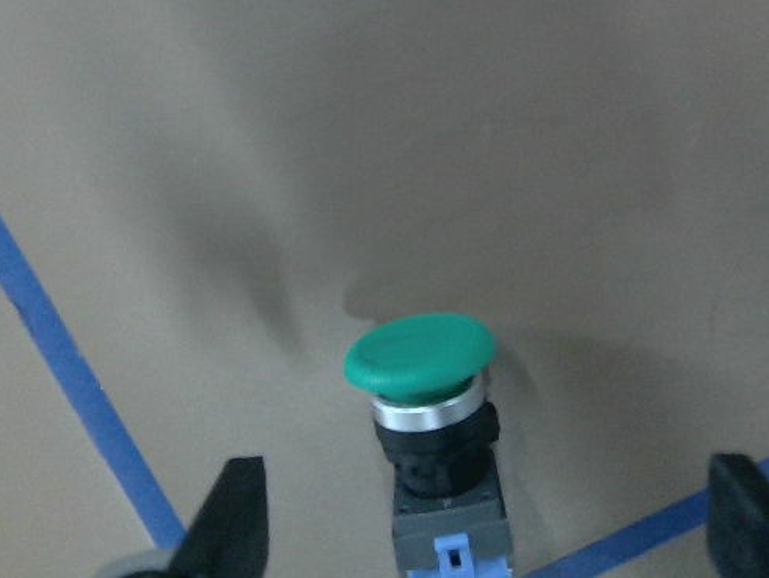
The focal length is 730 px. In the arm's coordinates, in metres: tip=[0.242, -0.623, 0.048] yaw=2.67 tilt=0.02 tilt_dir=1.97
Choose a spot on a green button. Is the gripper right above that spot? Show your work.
Green button: pixel (418, 358)
Spot straight below the gripper: (484, 433)
Offset right in the picture ≈ -0.016 m
Offset up in the picture ≈ 0.020 m
Picture right, in the arm's axes = (cos(yaw), sin(yaw)) = (cos(2.67), sin(2.67)) = (-0.891, 0.454)
Picture up, in the arm's axes = (-sin(yaw), cos(yaw)) = (-0.454, -0.891)
Move = offset right * picture right + offset up * picture up = -0.016 * (-0.891, 0.454) + 0.020 * (-0.454, -0.891) = (0.005, -0.025) m
Target = tip + move = (0.242, -0.623) + (0.005, -0.025) = (0.247, -0.648) m
Length of the move = sqrt(0.005^2 + (-0.025)^2) = 0.025 m
Lined up (within 0.02 m)? 0.025 >= 0.02, so no
